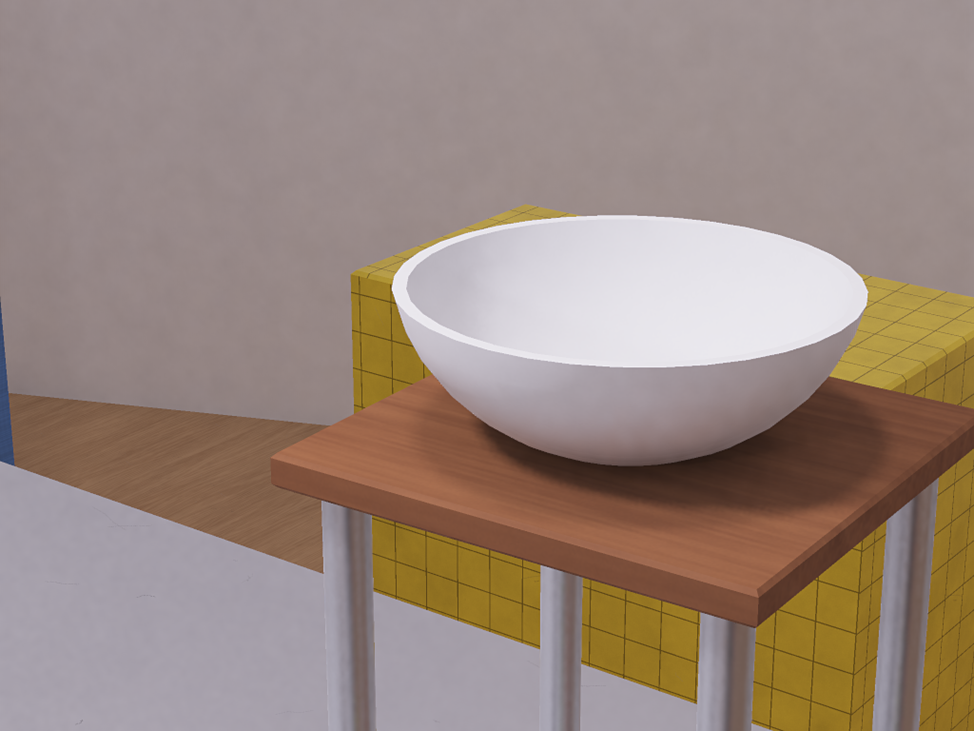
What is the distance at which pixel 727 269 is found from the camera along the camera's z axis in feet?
1.63

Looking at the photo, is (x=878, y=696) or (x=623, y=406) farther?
(x=878, y=696)

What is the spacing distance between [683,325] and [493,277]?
0.04m

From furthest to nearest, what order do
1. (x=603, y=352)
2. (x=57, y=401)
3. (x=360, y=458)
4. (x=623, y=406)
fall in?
(x=57, y=401) > (x=603, y=352) > (x=360, y=458) > (x=623, y=406)

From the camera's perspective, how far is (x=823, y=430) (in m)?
0.47

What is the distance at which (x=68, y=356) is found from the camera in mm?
3645

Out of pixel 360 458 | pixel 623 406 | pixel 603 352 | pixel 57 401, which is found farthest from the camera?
pixel 57 401

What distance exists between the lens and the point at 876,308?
2039 mm

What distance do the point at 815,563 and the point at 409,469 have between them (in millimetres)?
88

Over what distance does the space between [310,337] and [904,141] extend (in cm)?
100.6

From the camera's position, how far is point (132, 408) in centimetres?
363.2

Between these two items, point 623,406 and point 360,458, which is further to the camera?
point 360,458

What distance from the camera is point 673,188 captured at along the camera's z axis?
3.27m

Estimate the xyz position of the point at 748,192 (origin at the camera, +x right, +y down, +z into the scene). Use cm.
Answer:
(39.2, -25.9, 324.1)

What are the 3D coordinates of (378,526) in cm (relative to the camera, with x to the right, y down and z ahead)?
(-11.2, 16.6, 223.0)

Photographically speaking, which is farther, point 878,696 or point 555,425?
point 878,696

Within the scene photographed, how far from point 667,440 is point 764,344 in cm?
6.4

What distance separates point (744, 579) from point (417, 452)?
0.09 meters

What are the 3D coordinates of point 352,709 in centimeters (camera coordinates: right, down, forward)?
(-3.0, 7.6, 47.5)

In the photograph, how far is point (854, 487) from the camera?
1.441 ft

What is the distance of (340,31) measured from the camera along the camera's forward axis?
3.32m

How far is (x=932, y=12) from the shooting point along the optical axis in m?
3.08

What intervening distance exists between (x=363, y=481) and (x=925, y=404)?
130 mm
